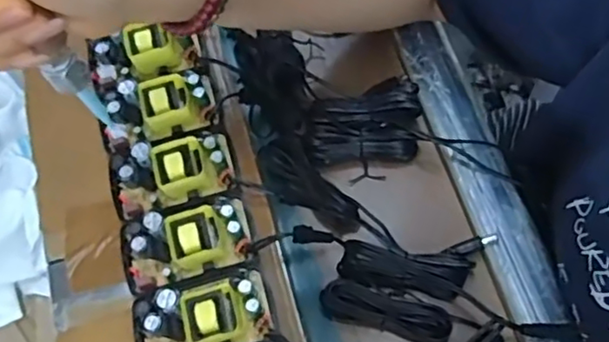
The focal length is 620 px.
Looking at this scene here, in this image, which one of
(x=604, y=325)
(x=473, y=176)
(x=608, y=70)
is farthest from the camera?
(x=473, y=176)

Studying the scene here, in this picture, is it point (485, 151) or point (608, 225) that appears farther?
point (485, 151)

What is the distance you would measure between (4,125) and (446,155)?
0.283 metres

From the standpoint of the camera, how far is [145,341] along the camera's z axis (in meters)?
0.322

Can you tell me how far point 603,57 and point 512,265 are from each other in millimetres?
137

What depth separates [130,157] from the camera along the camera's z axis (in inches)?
13.72

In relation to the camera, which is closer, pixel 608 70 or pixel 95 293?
pixel 608 70

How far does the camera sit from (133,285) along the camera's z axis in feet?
1.096

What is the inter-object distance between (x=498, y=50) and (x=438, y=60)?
0.186 ft

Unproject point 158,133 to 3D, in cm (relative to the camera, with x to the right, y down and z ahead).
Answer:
(-8.4, -2.2, 36.8)

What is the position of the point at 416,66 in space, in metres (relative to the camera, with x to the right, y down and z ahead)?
(0.079, -0.073, 0.428)

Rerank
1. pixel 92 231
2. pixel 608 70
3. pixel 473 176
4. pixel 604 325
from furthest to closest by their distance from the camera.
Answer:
pixel 473 176 → pixel 92 231 → pixel 604 325 → pixel 608 70

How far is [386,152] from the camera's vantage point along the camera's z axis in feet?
1.325

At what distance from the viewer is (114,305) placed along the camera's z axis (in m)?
0.336

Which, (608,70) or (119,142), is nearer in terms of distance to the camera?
(608,70)

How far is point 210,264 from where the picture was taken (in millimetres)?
334

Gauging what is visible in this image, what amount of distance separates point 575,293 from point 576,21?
0.487 ft

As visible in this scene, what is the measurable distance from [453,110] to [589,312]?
0.154 meters

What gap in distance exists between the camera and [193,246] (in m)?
0.321

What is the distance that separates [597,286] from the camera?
318 millimetres

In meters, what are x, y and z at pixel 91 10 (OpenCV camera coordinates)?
(-0.082, -0.062, 0.246)

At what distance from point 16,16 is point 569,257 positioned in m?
0.294

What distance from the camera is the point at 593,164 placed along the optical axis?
313mm
